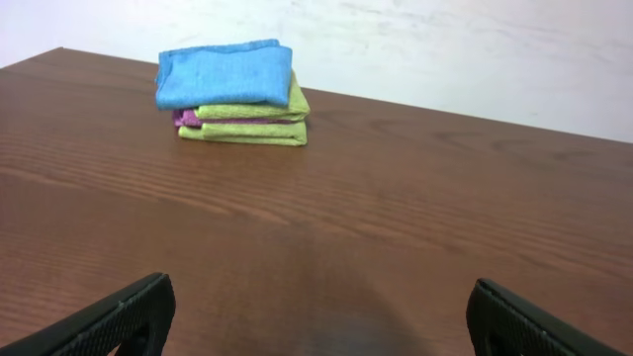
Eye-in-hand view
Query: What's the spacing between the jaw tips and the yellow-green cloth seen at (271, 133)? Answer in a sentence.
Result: The gap from the gripper tips to the yellow-green cloth seen at (271, 133) is around 35.2 cm.
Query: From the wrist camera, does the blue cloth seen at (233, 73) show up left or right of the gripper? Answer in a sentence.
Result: Relative to the gripper, the blue cloth seen at (233, 73) is on the left.
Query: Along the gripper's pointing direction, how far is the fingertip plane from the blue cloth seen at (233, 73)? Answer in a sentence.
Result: Looking down the gripper's axis, the fingertips are behind the blue cloth seen at (233, 73) by 35.4 cm.
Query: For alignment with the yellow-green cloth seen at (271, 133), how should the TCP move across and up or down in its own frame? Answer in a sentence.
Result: The alignment correction needed for the yellow-green cloth seen at (271, 133) in the gripper's frame is 6.3 cm to the left and 6.3 cm down.
